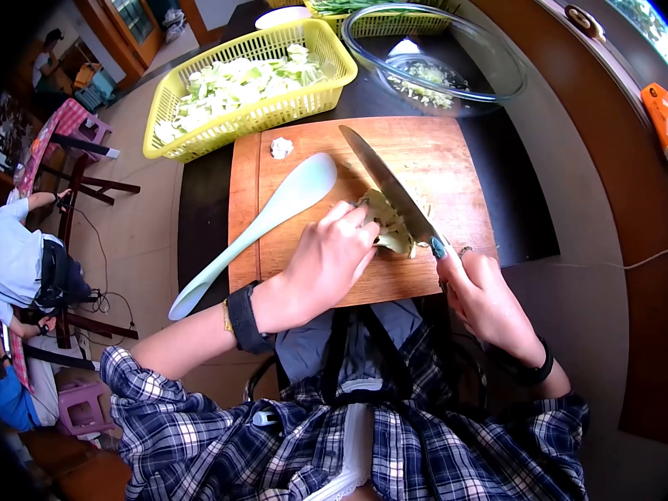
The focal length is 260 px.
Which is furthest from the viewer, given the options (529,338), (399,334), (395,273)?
(399,334)

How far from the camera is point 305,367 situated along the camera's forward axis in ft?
1.735

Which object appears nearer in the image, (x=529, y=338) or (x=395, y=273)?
(x=529, y=338)

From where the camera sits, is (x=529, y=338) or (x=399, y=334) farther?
(x=399, y=334)

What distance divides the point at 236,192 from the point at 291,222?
95 mm

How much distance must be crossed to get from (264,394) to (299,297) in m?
0.845

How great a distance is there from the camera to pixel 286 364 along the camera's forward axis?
1.801ft

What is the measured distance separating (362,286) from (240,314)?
140 mm

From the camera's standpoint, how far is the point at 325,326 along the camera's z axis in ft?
1.772

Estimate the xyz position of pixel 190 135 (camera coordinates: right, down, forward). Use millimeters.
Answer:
(-200, -159, 288)

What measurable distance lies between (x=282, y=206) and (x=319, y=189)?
0.050 metres

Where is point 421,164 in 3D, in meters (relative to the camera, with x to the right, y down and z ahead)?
(0.117, -0.119, 0.321)

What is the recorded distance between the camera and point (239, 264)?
0.999 feet

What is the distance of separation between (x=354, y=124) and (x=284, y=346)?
475 millimetres

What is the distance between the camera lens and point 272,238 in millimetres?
308

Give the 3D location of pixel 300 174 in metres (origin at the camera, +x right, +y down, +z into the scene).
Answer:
(-0.043, -0.097, 0.317)

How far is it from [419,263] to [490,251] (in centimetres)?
10.4

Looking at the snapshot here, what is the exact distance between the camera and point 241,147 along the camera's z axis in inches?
13.48

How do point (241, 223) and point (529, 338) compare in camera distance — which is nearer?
point (529, 338)

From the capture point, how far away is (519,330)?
17.1 cm

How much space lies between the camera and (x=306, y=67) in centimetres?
33.5

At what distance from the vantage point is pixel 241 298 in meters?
0.213

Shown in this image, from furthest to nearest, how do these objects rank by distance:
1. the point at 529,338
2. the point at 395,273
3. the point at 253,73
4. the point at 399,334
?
the point at 399,334 → the point at 253,73 → the point at 395,273 → the point at 529,338
